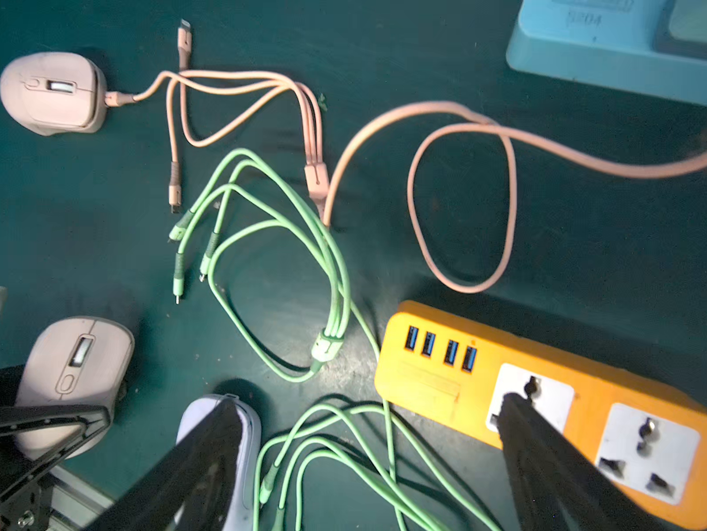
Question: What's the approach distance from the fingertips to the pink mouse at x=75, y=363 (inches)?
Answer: 3.7

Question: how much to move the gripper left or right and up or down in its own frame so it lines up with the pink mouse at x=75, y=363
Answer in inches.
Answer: left: 8.2 and down: 3.0

